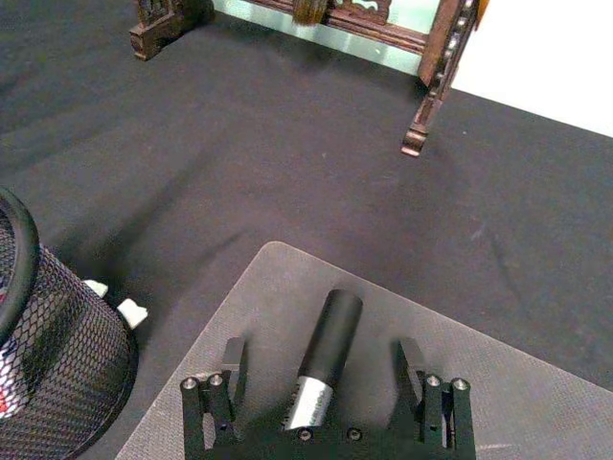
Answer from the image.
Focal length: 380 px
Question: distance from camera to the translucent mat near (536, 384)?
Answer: 18 centimetres

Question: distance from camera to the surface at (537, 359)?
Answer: 19 centimetres

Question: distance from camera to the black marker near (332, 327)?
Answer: 18 centimetres

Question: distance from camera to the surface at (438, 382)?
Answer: 14 centimetres

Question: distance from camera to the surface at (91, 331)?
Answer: 15 centimetres

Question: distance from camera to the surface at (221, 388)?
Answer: 14 centimetres

